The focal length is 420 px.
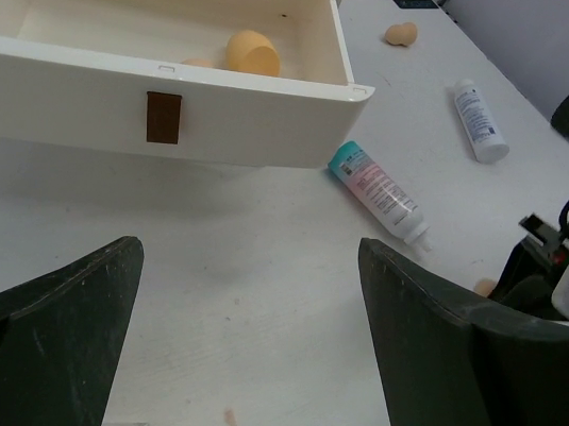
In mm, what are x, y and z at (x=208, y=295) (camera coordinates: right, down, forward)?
(-73, 80, 402)

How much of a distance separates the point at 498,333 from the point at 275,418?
0.34 m

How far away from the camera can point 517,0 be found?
0.81 m

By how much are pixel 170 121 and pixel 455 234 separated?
0.41 metres

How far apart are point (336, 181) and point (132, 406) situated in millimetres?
334

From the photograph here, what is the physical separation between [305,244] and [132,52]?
26.0 centimetres

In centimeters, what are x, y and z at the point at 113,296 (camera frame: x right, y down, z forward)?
(-5.1, 2.5, 12.3)

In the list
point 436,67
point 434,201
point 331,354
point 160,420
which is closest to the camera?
point 160,420

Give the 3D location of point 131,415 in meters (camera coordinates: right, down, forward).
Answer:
(-0.123, 0.163, 0.331)

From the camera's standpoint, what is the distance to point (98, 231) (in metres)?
0.40

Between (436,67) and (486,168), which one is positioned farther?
(436,67)

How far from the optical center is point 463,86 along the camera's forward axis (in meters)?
0.67

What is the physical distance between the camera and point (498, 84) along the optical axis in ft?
2.52

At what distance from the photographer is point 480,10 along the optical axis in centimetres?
87.2

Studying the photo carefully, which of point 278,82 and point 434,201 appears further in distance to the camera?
point 434,201

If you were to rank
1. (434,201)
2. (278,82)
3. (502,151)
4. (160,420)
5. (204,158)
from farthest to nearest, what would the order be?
(502,151), (434,201), (160,420), (204,158), (278,82)

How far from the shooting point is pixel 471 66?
775 mm

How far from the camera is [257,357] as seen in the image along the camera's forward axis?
385mm

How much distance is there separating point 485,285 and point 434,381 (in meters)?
0.46

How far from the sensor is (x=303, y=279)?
44.1 cm

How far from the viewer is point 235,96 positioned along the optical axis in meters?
0.25

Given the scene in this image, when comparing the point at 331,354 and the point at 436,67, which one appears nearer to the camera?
the point at 331,354

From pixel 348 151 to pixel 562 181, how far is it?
388 millimetres
